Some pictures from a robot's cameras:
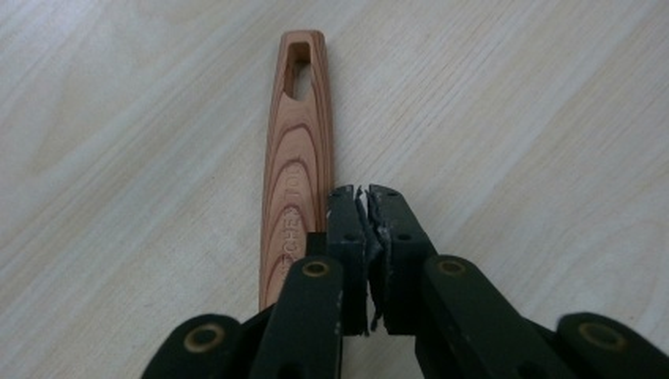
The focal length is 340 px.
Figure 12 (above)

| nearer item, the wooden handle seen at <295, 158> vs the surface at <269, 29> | wooden handle seen at <295, 158> |
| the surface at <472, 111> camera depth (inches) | 5.0 |
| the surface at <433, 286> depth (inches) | 2.5 |
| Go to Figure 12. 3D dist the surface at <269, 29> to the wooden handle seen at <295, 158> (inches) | 2.4 |
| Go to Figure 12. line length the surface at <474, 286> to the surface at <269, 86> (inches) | 4.1 |
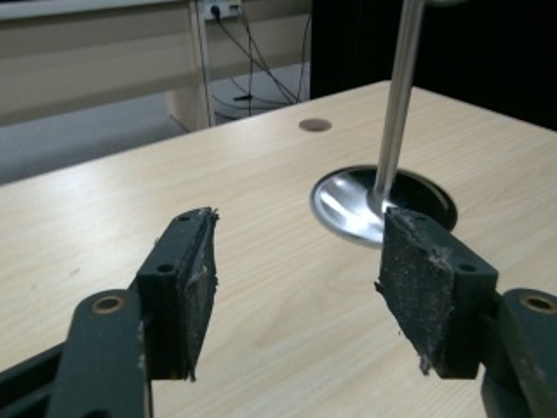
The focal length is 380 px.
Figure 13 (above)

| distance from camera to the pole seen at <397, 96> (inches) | 13.7 |
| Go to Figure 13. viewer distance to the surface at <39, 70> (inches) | 53.6 |
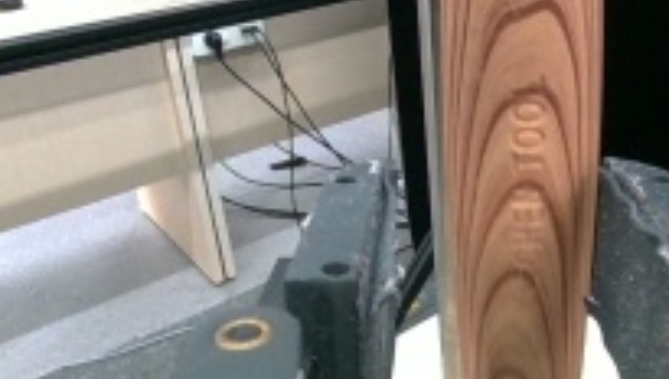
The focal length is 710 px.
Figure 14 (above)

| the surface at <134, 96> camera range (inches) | 63.2 |
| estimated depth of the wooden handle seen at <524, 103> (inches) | 4.1 |
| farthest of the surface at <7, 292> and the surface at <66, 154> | surface at <7, 292> |
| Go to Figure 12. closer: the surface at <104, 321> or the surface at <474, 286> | surface at <474, 286> |
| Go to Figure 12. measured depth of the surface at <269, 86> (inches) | 5.2 |
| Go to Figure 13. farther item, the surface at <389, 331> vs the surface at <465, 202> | surface at <465, 202> |
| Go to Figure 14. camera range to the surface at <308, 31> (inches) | 68.8 |
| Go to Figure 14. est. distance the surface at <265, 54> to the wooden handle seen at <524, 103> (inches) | 64.1 |
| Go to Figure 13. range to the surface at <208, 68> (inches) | 66.4 |
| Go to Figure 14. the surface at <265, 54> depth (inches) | 66.6 |
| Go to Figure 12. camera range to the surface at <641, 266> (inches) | 4.5 |
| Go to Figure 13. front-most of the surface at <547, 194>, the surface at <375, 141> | surface at <547, 194> |
